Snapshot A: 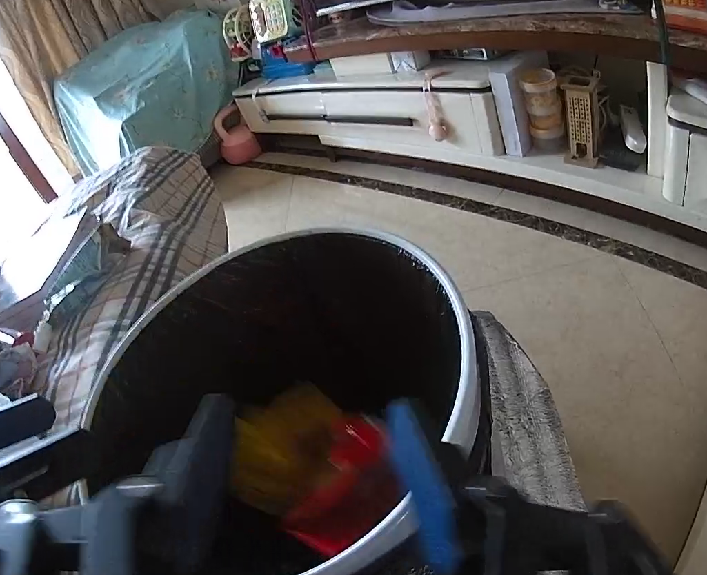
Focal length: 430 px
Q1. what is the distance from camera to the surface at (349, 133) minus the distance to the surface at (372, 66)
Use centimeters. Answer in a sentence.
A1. The depth of the surface at (349, 133) exceeds that of the surface at (372, 66) by 19.1 centimetres.

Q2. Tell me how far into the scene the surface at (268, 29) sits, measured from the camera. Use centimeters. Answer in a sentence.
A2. The depth of the surface at (268, 29) is 134.6 centimetres.

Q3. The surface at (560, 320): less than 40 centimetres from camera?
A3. No

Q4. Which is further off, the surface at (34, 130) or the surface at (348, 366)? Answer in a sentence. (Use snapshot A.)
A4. Of the pair the surface at (34, 130) and the surface at (348, 366), the one farther out is the surface at (34, 130).

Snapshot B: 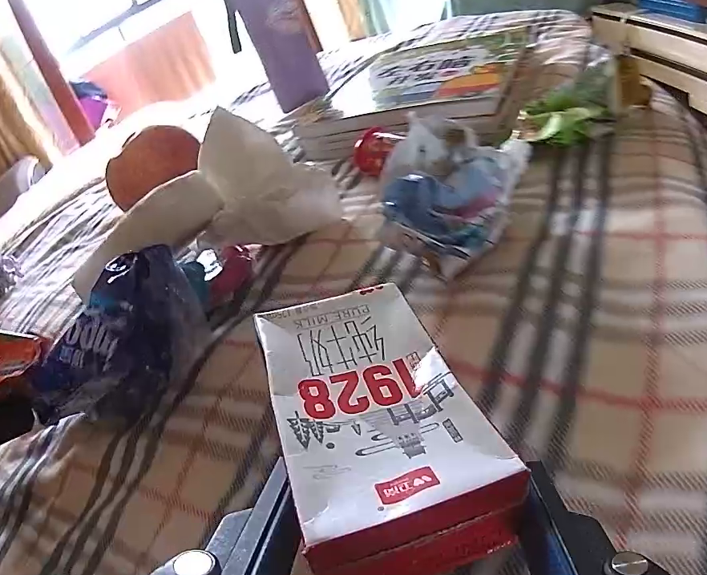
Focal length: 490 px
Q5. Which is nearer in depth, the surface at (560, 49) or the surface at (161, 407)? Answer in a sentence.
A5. Of the surface at (560, 49) and the surface at (161, 407), the camera is closer to the surface at (161, 407).

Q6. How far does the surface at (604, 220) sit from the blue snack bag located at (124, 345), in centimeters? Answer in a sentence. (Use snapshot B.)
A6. The Euclidean distance from the blue snack bag located at (124, 345) to the surface at (604, 220) measures 21.2 centimetres.

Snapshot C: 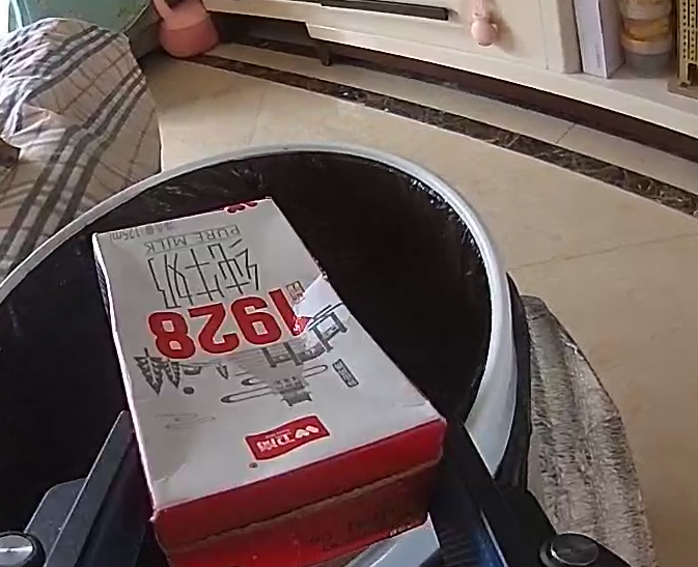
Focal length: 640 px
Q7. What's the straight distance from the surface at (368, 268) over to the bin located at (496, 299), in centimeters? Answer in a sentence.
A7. The distance separating the surface at (368, 268) and the bin located at (496, 299) is roughly 9.8 centimetres.

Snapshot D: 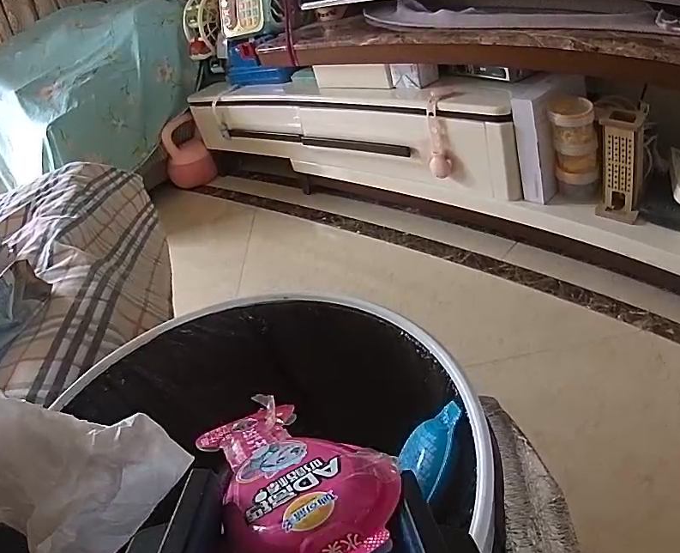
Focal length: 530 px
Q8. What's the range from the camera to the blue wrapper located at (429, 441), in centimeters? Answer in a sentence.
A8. The scene depth at the blue wrapper located at (429, 441) is 16.8 centimetres.

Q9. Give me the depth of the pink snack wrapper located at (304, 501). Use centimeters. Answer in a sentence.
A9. Judging by eye, the pink snack wrapper located at (304, 501) is 10.1 centimetres from the camera.

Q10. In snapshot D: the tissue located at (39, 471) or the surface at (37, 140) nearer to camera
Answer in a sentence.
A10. In the comparison between the tissue located at (39, 471) and the surface at (37, 140), the closer to the camera is the tissue located at (39, 471).

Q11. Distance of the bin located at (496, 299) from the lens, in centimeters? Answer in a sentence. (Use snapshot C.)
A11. The depth of the bin located at (496, 299) is 16.5 centimetres.

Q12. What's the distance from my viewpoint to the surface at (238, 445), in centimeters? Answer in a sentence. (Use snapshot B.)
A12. The picture puts the surface at (238, 445) at a depth of 17.8 centimetres.

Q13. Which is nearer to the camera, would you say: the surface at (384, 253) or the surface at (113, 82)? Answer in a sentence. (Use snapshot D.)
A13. Depth-wise, of the surface at (384, 253) and the surface at (113, 82), the nearer is the surface at (384, 253).

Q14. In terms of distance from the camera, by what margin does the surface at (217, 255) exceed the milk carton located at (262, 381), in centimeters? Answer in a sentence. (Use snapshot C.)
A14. Subtracting the depth of the milk carton located at (262, 381) from that of the surface at (217, 255) gives 3.0 centimetres.

